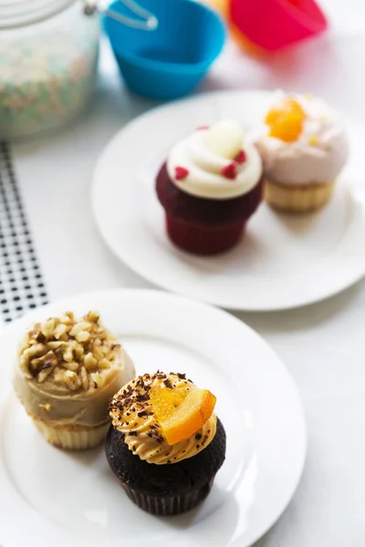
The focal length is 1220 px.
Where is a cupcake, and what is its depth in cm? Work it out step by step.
Location: (164, 443)
Edges: (157, 372), (173, 514)
Span in the image = sqrt((173 - 157)**2 + (514 - 372)**2) = 143 px
Actual span ~ 7.8 cm
Distance = focal length * actual span / span in the image = 1220 * 7.8 / 143 = 66.5 cm
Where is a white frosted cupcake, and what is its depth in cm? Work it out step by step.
Location: (70, 377)
Edges: (68, 448), (72, 314)
Span in the image = sqrt((72 - 68)**2 + (448 - 314)**2) = 134 px
Actual span ~ 7.6 cm
Distance = focal length * actual span / span in the image = 1220 * 7.6 / 134 = 69.2 cm
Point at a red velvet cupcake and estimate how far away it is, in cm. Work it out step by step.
Location: (210, 189)
Edges: (193, 252), (227, 121)
Span in the image = sqrt((227 - 193)**2 + (252 - 121)**2) = 135 px
Actual span ~ 9.1 cm
Distance = focal length * actual span / span in the image = 1220 * 9.1 / 135 = 82.2 cm
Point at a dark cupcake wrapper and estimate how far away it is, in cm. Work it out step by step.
Location: (168, 500)
Edges: (130, 499), (206, 496)
Span in the image = sqrt((206 - 130)**2 + (499 - 496)**2) = 76 px
Actual span ~ 4.3 cm
Distance = focal length * actual span / span in the image = 1220 * 4.3 / 76 = 69.0 cm
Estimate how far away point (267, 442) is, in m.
0.715
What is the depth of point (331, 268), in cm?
83.1
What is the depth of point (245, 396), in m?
0.740
